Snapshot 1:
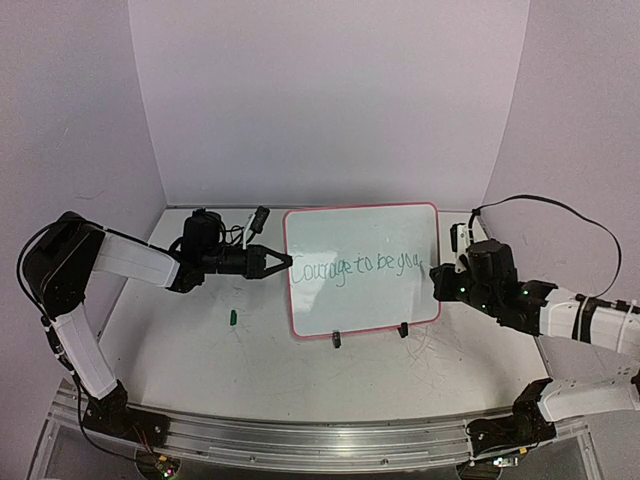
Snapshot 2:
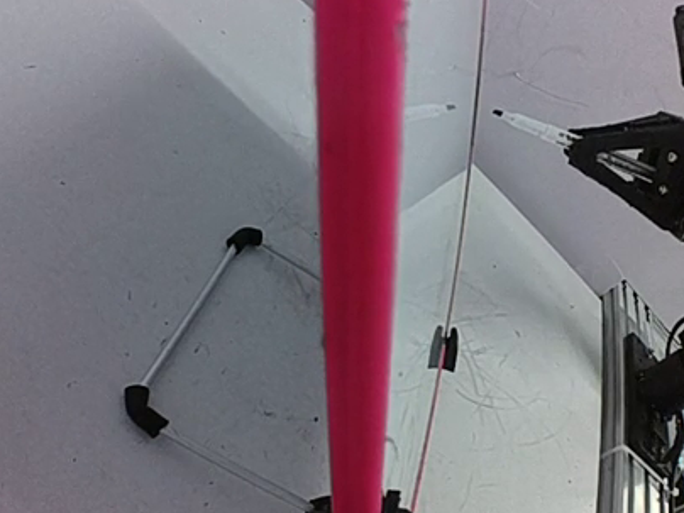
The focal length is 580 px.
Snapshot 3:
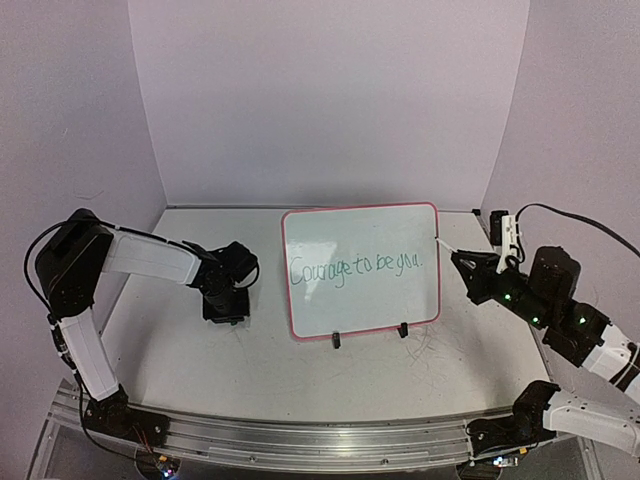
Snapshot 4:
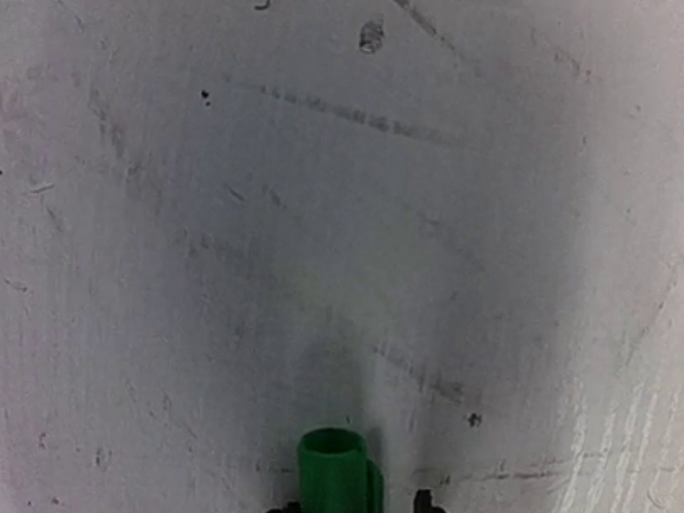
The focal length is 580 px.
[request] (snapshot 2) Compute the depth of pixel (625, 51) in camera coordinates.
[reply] 23.0 inches
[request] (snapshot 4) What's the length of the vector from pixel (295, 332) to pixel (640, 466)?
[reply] 2.9 inches
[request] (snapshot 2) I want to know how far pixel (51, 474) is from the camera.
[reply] 8.1 inches
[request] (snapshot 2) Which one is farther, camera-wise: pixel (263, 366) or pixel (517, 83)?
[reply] pixel (517, 83)
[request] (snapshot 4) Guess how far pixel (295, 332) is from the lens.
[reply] 3.7 inches
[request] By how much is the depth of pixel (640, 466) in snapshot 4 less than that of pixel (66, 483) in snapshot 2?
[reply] 4.3 inches
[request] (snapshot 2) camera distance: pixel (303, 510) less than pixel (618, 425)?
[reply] yep
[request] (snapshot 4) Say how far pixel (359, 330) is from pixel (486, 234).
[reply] 1.0 inches
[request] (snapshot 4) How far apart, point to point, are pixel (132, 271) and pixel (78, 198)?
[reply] 0.6 inches
